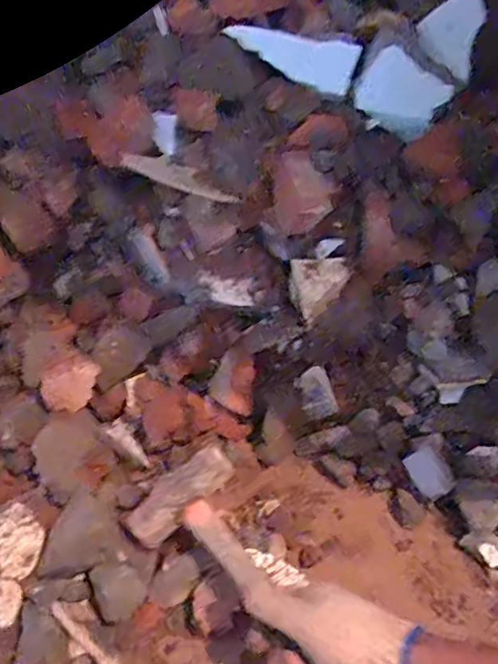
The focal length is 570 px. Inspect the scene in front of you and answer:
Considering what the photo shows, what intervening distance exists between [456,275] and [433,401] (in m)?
0.156

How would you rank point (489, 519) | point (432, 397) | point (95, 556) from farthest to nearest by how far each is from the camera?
point (432, 397) > point (489, 519) > point (95, 556)

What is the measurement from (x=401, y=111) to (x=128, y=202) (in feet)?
1.127

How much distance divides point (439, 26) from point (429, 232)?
225mm

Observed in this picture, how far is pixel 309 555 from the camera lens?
63.5 cm

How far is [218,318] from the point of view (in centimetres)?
73.9

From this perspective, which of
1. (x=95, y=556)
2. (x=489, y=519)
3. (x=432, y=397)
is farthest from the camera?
(x=432, y=397)

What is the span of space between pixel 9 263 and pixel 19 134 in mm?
147

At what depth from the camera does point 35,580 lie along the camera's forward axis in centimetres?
56.1

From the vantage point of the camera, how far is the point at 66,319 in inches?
29.05

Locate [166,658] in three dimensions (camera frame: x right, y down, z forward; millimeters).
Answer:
(-83, 330, 560)

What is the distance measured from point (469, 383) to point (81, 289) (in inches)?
19.85

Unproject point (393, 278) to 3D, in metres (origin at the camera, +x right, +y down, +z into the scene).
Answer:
(0.176, -0.065, 0.697)

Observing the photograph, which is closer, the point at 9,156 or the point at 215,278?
the point at 9,156

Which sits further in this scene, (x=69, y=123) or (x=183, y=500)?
(x=69, y=123)

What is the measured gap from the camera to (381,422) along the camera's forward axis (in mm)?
703

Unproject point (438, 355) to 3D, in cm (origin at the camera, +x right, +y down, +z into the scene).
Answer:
(23.1, 2.9, 69.7)

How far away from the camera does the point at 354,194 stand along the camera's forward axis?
676mm

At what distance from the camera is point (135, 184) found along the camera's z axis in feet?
2.344

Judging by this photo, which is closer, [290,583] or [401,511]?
[290,583]

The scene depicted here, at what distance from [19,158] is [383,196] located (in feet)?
1.390

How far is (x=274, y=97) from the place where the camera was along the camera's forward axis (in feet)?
2.206

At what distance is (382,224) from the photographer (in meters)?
0.684
